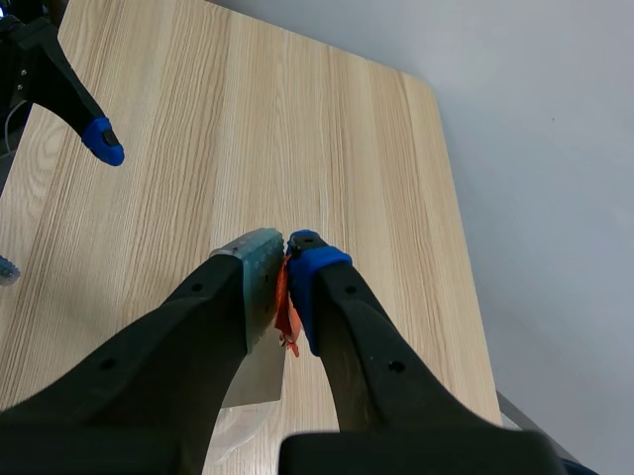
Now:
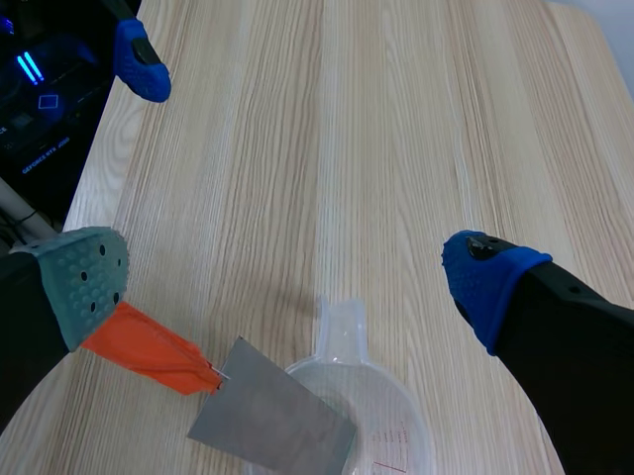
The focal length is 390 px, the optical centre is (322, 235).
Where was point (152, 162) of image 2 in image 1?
[73, 176]
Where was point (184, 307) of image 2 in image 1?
[102, 296]
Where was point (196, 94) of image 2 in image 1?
[114, 118]
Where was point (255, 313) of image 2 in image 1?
[160, 302]
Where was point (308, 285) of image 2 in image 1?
hidden
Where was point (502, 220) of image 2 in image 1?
[348, 238]
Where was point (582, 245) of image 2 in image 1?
[400, 260]
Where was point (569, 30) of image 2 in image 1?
[413, 98]
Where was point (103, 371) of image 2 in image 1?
[31, 346]
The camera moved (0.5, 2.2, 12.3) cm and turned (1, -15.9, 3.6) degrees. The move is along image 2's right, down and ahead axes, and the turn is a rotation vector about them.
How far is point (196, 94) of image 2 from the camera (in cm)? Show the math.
Match in image 1: (114, 118)
Lens distortion: small
Corrected for the turn = (114, 118) rotated by (-1, 15.9, -3.6) degrees = (233, 145)
Shift in y = 145 - 94 = 51 px
Pixels from centre = 145 - 235 = -90 px
Depth = (focal length * move down - pixels from centre * move ahead) / shift = (390 * 2.2 - (-90) * 12.3) / 51 = (858 - (-1107)) / 51 = 1965 / 51 = 38.5 cm
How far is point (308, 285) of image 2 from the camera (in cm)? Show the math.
Match in image 1: hidden, so can't triangulate
Depth by eye: about 31.4 cm
